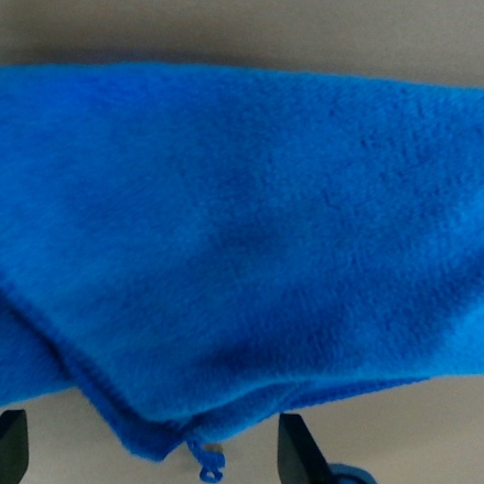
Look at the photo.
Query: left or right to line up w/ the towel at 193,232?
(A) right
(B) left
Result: (A) right
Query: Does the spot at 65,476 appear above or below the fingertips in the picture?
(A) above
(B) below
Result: (B) below
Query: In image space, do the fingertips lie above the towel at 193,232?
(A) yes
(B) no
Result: (B) no
